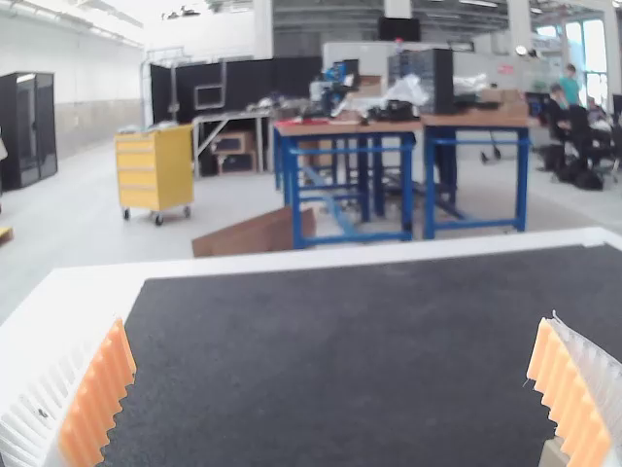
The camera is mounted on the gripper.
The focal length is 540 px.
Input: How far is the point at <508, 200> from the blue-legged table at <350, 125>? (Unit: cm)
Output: 246cm.
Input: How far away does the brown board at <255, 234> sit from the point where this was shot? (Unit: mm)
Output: 3114mm.
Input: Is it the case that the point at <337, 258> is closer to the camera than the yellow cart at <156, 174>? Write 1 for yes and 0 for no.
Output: 1
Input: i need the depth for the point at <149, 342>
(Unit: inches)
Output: 27in.
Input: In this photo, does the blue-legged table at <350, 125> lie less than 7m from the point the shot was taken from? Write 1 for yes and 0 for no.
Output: 1
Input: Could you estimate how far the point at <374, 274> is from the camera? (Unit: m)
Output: 0.96m.
